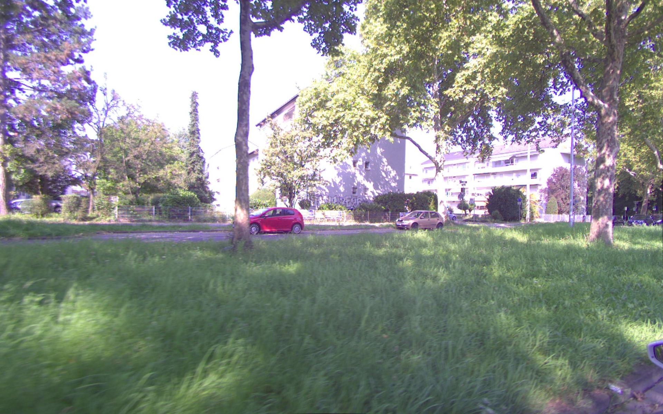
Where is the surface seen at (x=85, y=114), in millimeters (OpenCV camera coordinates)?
(-15538, -5710, 21278)

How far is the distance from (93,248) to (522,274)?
7.06 metres

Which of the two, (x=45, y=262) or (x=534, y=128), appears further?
(x=534, y=128)

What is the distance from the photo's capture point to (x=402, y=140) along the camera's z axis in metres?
39.2

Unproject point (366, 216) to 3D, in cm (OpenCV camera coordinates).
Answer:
(296, 57, 3101)

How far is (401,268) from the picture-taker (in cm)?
547

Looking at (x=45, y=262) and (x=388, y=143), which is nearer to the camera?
(x=45, y=262)

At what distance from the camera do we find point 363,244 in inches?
341

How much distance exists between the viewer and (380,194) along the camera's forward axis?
105 feet

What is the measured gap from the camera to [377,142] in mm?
37600

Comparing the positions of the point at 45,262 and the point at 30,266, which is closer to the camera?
the point at 30,266

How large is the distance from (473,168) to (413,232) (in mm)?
67244

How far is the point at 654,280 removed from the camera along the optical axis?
524 centimetres

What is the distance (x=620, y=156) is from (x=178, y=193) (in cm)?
6021

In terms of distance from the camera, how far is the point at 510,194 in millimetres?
42616

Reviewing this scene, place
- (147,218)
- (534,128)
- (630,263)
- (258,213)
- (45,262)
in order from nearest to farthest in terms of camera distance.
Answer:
1. (45,262)
2. (630,263)
3. (534,128)
4. (258,213)
5. (147,218)

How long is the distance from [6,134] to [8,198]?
4.72 meters

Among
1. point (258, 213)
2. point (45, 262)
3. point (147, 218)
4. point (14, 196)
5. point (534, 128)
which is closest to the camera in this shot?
point (45, 262)

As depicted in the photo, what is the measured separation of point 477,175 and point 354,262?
243ft

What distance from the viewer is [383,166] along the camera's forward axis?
38.2 meters

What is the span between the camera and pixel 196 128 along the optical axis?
4652 cm

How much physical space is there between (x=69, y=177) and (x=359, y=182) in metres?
24.9

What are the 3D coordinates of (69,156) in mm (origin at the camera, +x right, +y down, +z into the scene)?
(-18723, -3590, 24105)
